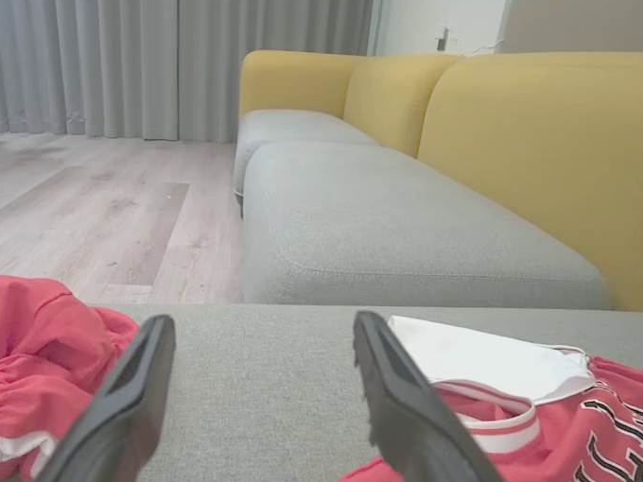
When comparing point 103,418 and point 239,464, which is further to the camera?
point 239,464

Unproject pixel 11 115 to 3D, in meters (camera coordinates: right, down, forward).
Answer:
(-2.418, -0.999, 3.411)

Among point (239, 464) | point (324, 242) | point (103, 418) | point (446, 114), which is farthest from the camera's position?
point (446, 114)

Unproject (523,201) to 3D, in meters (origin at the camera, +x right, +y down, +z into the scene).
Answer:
(0.449, -0.085, 1.112)

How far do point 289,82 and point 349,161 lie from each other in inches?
69.38

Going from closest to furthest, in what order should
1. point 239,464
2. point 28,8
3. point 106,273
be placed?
point 239,464 < point 106,273 < point 28,8

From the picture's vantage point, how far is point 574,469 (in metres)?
0.262

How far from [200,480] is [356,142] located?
5.673ft

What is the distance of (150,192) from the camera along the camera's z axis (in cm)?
219.9

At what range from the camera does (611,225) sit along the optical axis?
2.825 ft

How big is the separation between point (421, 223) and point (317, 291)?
0.258 m

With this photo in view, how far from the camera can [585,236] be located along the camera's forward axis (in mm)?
913

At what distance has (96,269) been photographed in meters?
1.343

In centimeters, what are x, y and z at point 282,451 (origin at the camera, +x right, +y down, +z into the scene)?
(-2.4, 13.2, 27.7)

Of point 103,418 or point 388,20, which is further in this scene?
point 388,20

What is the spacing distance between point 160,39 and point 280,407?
374.0 cm

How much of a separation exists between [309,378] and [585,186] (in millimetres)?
795

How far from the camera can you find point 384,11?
11.127ft

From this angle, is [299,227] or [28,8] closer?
[299,227]

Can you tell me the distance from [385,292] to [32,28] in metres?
3.760

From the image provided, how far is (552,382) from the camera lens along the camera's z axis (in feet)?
1.078

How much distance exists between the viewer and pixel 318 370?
36.2 cm

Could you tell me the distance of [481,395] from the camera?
311 millimetres
